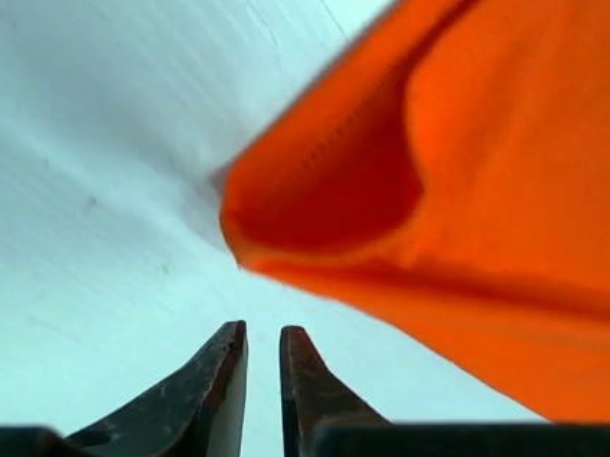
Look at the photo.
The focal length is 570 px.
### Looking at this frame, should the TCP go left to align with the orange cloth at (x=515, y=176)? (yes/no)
No

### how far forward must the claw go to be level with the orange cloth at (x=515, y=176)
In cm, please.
6.4 cm

